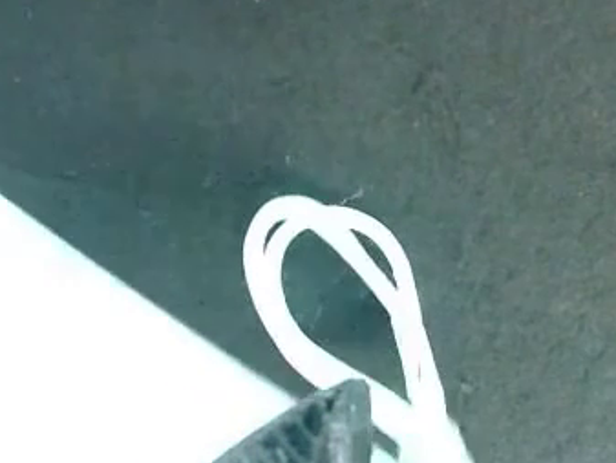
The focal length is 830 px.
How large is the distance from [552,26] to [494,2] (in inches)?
0.76

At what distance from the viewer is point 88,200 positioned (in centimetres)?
27.9

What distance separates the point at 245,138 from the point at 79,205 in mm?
59

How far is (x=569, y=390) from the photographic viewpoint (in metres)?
0.255

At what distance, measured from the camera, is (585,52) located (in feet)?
0.818

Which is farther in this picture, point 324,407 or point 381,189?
point 381,189

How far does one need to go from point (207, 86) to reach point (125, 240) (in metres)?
0.056

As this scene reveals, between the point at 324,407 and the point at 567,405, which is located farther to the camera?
the point at 567,405

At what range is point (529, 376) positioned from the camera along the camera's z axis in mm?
257

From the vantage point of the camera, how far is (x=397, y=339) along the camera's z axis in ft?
0.864

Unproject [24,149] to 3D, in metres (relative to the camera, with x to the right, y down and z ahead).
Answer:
(-0.091, -0.026, 0.282)

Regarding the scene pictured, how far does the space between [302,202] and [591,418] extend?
0.116 m

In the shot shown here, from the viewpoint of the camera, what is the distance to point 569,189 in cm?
25.2

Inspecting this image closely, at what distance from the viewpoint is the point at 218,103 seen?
10.63 inches

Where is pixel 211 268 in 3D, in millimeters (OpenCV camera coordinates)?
(-31, 12, 273)

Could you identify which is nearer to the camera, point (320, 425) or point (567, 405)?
point (320, 425)

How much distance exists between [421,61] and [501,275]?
0.071 metres

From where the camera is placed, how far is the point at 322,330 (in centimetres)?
26.7

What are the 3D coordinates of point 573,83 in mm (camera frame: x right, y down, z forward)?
(81, -46, 250)

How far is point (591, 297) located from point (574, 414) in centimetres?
3.8

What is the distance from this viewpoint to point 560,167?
252 mm
